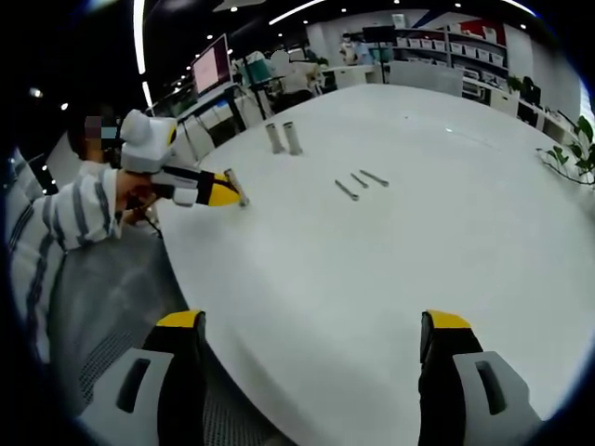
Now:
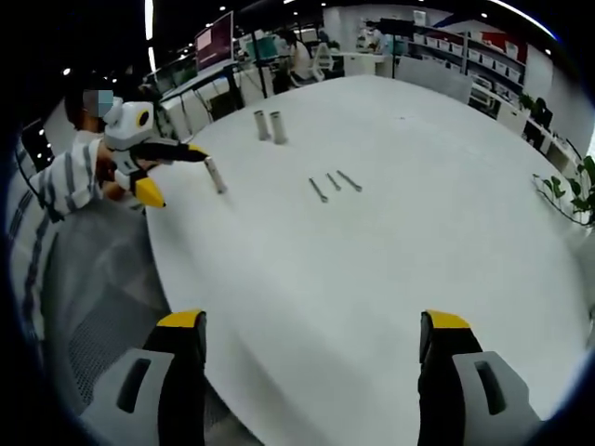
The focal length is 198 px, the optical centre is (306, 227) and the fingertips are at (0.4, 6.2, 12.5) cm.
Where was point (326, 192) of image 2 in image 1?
[355, 191]
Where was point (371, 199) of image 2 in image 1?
[396, 194]
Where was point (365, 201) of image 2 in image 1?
[392, 196]
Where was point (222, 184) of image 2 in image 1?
[244, 196]
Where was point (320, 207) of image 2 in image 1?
[351, 206]
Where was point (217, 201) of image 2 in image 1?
[241, 214]
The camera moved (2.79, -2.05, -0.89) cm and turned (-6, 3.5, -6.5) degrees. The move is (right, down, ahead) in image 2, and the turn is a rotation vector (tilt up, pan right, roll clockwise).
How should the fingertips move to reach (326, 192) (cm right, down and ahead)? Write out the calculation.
Same point in image 1: (355, 191)
Lens distortion: small
Corrected for the turn = (355, 191) rotated by (6, -3.5, 6.5) degrees = (348, 175)
Shift in x = 348 − 326 = 22 px
Pixels from centre = 348 − 306 = 42 px
Depth = (focal length × move right − pixels from centre × move ahead) / shift = (198 × 2.79 − 42 × (-0.89)) / 22 = (552.42 − (-37.38)) / 22 = 589.8 / 22 = 26.8 cm
Right of the camera = (x − centre x) × depth / focal length = (326 − 306) × 26.8 / 198 = 2.7 cm
Down from the camera = (y − centre y) × depth / focal length = (192 − 227) × 26.8 / 198 = -4.7 cm
From the fingertips = (right, down, depth) − fingertips = (2.7, -4.7, 26.8) − (0.4, 6.2, 12.5) = (2.3, -10.9, 14.3) cm
Between the fingers? no
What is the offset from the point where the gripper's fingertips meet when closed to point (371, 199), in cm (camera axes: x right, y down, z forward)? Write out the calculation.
Same point in image 1: (396, 194)
Lens distortion: too large to triangulate
Depth ≈ 24.6 cm
Right of the camera ≈ 8.4 cm
Down from the camera ≈ -3.6 cm
From the fingertips = (right, down, depth) − fingertips = (8.4, -3.6, 24.6) − (0.4, 6.2, 12.5) = (8.0, -9.8, 12.1) cm
Between the fingers? no
